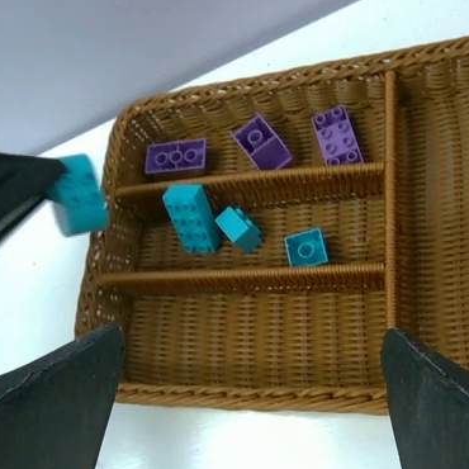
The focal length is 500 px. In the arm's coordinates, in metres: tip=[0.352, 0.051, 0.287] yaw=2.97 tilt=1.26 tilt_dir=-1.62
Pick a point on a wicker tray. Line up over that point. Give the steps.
Wicker tray: at (462, 236)
Spot straight below the gripper: (375, 409)
Error right in the image ≈ 0.070 m
Error up in the image ≈ 0.138 m
Image right, in the arm's axes = (cos(yaw), sin(yaw)) = (cos(2.97), sin(2.97)) = (-0.985, 0.171)
Image up, in the arm's axes = (-sin(yaw), cos(yaw)) = (-0.171, -0.985)
Move = error right × image right + error up × image up = 0.070 × (-0.985, 0.171) + 0.138 × (-0.171, -0.985) = (-0.093, -0.124) m
New position = tip + move = (0.352, 0.051) + (-0.093, -0.124) = (0.259, -0.073) m
Length of the move = √((-0.093)² + (-0.124)²) = 0.155 m
Lined up to begin with (within 0.02 m)? 0.155 ≥ 0.02, so no
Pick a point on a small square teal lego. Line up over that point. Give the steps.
Small square teal lego: at (306, 250)
Spot straight below the gripper: (375, 409)
Error right in the image ≈ -0.055 m
Error up in the image ≈ 0.138 m
Image right, in the arm's axes = (cos(yaw), sin(yaw)) = (cos(2.97), sin(2.97)) = (-0.985, 0.171)
Image up, in the arm's axes = (-sin(yaw), cos(yaw)) = (-0.171, -0.985)
Move = error right × image right + error up × image up = -0.055 × (-0.985, 0.171) + 0.138 × (-0.171, -0.985) = (0.031, -0.145) m
New position = tip + move = (0.352, 0.051) + (0.031, -0.145) = (0.383, -0.094) m
Length of the move = √(0.031² + (-0.145)²) = 0.148 m
Lined up to begin with (within 0.02 m)? 0.148 ≥ 0.02, so no
